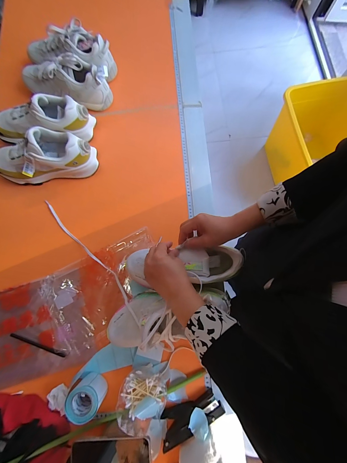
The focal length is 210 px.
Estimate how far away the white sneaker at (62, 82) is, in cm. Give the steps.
Opposite edges: (22, 70), (113, 97)
True size parallel to the image plane ≈ 27.0 cm
Size in pixels = sqrt((113 - 22)^2 + (97 - 70)^2) = 95 px
Distance = focal length * true size / size in pixels = 210 * 27.0 / 95 = 59.7 cm
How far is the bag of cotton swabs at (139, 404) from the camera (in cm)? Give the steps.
Opposite edges: (146, 366), (139, 436)
True size parallel to the image plane ≈ 15.2 cm
Size in pixels = sqrt((146 - 139)^2 + (436 - 366)^2) = 70 px
Distance = focal length * true size / size in pixels = 210 * 15.2 / 70 = 45.6 cm
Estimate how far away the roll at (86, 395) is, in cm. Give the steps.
Opposite edges: (97, 373), (72, 423)
True size parallel to the image plane ≈ 12.1 cm
Size in pixels = sqrt((97 - 72)^2 + (423 - 373)^2) = 56 px
Distance = focal length * true size / size in pixels = 210 * 12.1 / 56 = 45.4 cm
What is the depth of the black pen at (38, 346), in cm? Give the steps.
Opposite edges: (9, 335), (66, 355)
True size parallel to the image plane ≈ 14.4 cm
Size in pixels = sqrt((66 - 9)^2 + (355 - 335)^2) = 60 px
Distance = focal length * true size / size in pixels = 210 * 14.4 / 60 = 50.4 cm
